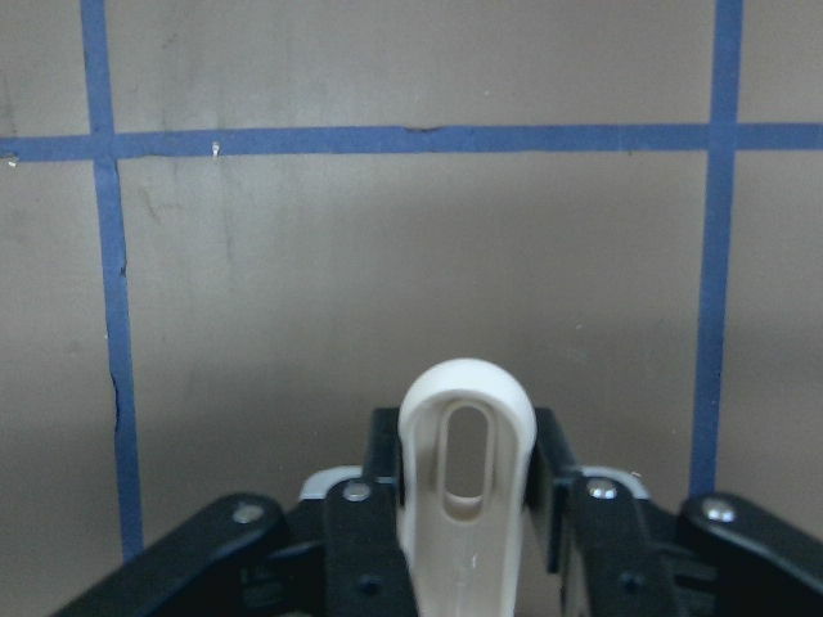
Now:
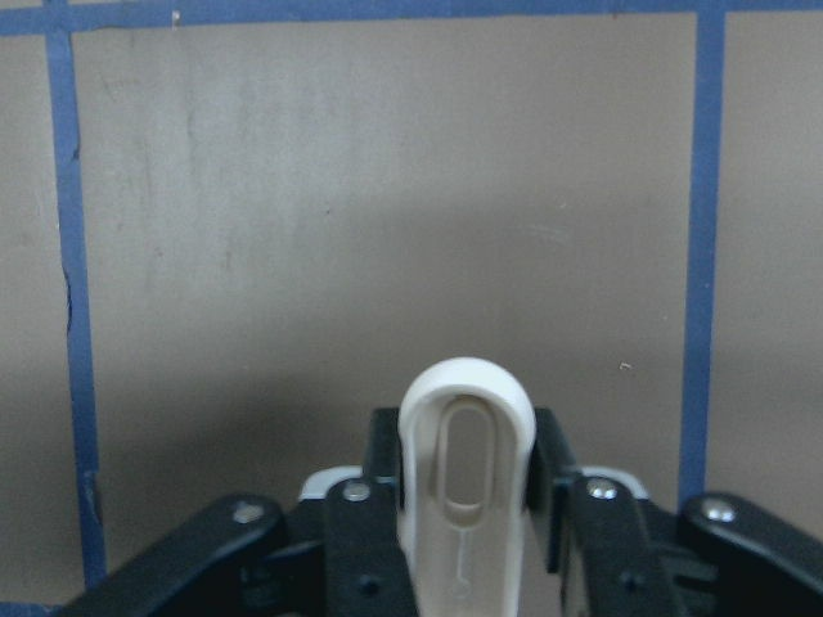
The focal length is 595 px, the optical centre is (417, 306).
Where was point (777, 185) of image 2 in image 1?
[781, 313]
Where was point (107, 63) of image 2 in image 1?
[151, 187]
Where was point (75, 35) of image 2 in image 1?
[121, 161]
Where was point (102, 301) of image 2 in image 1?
[146, 405]
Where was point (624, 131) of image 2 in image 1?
[637, 260]
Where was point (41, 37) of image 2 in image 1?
[90, 163]
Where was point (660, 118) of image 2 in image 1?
[671, 249]
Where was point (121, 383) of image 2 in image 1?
[163, 480]
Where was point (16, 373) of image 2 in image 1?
[65, 468]
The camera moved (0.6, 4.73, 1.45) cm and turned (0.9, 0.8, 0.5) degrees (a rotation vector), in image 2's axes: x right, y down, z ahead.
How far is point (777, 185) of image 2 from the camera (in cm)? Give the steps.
Same point in image 1: (781, 313)
Lens distortion: small
With the camera's turn undone = (781, 313) rotated by (-0.9, -0.8, -0.5) degrees = (770, 319)
Shift in y = 319 - 185 = 134 px
Pixels from centre = 319 - 306 = 13 px
Depth = (focal length * move down - pixels from centre * move ahead) / shift = (595 * 4.73 - 13 * 1.45) / 134 = (2814.35 - 18.85) / 134 = 2795.5 / 134 = 20.9 cm
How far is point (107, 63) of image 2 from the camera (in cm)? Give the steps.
Same point in image 1: (151, 187)
Lens distortion: small
With the camera's turn undone = (151, 187) rotated by (-0.9, -0.8, -0.5) degrees = (141, 198)
Shift in y = 198 - 63 = 135 px
Pixels from centre = 198 - 306 = -108 px
Depth = (focal length * move down - pixels from centre * move ahead) / shift = (595 * 4.73 - (-108) * 1.45) / 135 = (2814.35 - (-156.6)) / 135 = 2970.95 / 135 = 22.0 cm
